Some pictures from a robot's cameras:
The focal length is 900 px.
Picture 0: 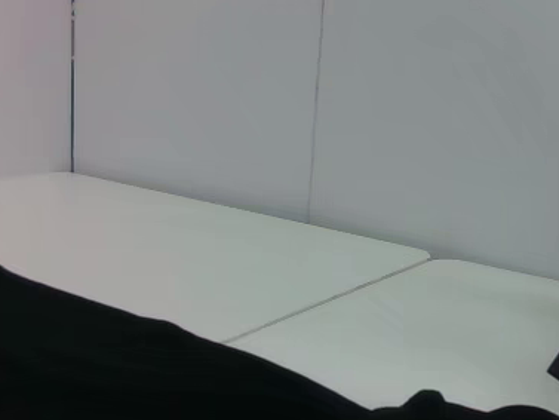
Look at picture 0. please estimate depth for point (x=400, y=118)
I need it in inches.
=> 38.2
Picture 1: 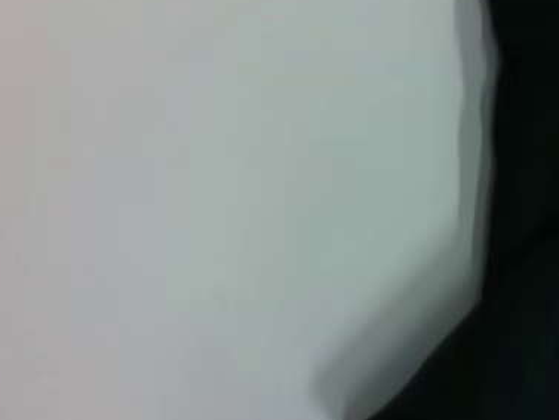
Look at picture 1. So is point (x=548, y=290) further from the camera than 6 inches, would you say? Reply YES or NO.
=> YES
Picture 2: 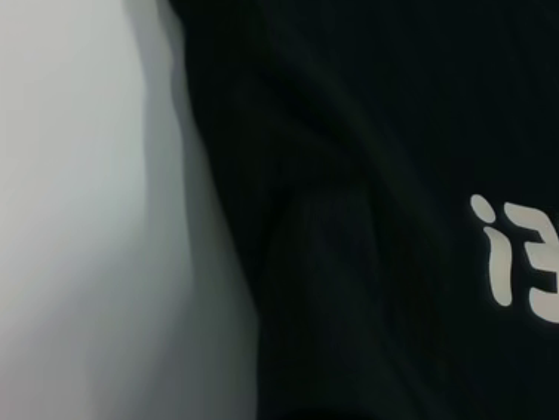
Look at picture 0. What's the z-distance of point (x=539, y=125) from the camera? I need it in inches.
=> 34.8
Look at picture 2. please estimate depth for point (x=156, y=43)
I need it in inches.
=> 11.3
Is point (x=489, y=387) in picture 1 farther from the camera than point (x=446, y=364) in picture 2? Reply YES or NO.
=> NO
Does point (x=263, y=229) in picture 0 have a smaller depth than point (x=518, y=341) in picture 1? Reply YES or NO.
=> NO
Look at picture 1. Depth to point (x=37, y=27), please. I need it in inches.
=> 8.3
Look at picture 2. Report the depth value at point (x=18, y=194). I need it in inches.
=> 9.0
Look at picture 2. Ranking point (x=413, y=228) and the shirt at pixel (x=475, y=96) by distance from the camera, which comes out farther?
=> shirt at pixel (x=475, y=96)
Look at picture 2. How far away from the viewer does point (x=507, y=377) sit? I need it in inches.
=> 12.3
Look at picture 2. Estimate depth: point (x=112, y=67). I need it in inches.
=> 10.6
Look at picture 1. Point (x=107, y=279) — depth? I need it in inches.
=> 7.9
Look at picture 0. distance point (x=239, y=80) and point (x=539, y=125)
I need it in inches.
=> 14.6
